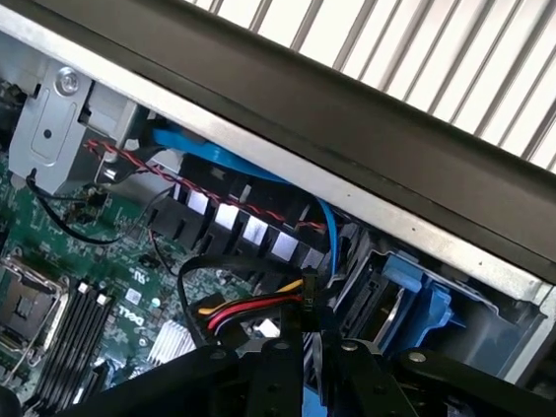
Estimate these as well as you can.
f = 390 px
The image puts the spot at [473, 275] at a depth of 15.0 centimetres.
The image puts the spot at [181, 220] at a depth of 25.5 centimetres.
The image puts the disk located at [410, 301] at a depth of 20.8 centimetres.
